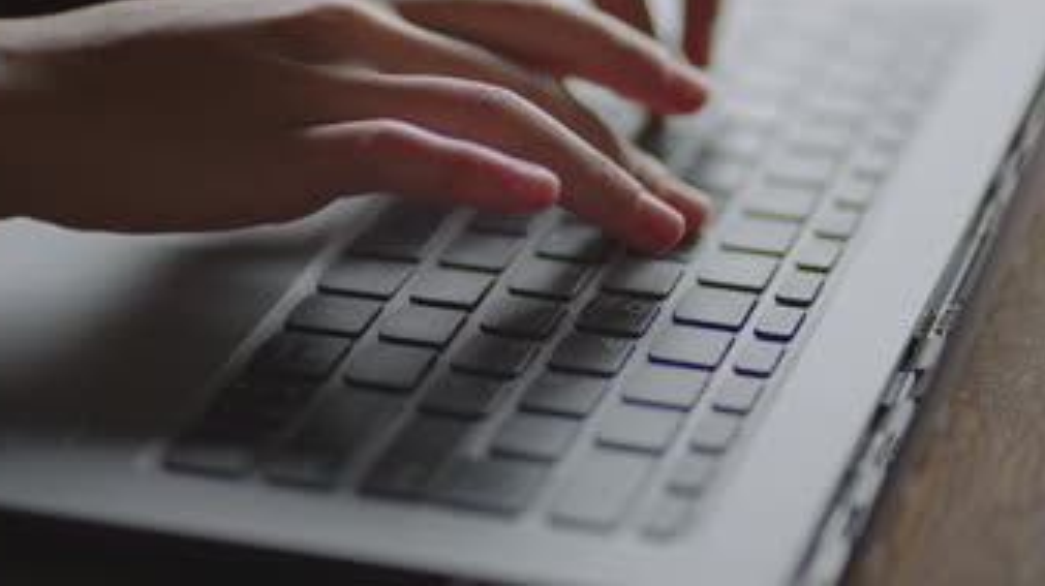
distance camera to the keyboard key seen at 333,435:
51.9 centimetres
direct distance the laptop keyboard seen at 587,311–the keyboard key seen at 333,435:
7.1 centimetres
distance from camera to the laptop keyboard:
56.3 centimetres
